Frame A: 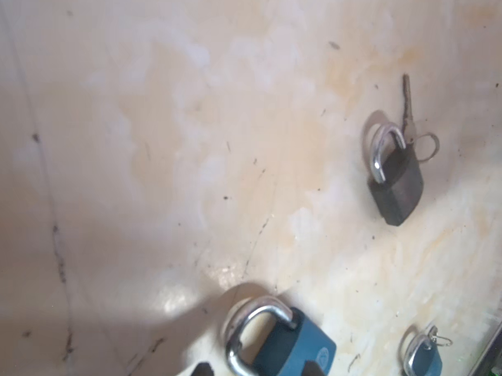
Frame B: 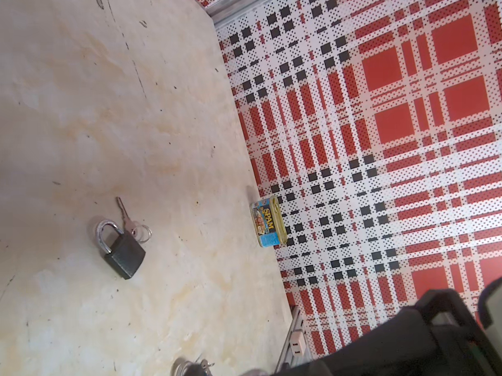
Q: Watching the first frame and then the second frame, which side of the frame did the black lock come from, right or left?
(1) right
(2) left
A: 1
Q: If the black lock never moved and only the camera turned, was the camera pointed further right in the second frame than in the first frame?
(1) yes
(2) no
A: 1
